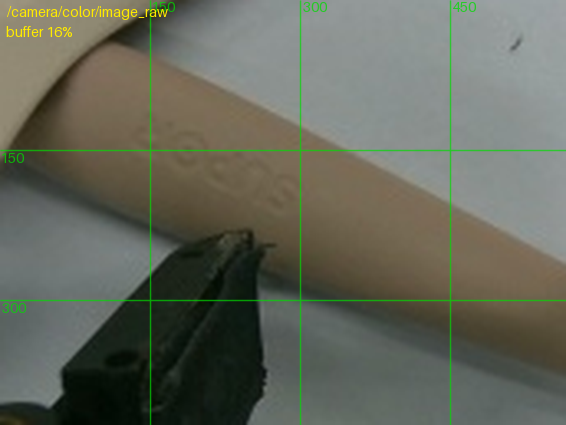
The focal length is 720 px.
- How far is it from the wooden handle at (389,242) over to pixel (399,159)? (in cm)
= 1.6
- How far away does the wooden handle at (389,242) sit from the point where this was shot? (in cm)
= 10.2
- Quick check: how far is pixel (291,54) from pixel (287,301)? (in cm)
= 3.7
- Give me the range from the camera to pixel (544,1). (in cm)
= 11.5
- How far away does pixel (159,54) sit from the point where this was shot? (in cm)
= 11.0
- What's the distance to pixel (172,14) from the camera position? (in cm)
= 11.0
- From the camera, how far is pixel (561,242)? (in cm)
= 11.4
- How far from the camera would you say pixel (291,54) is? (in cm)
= 11.1
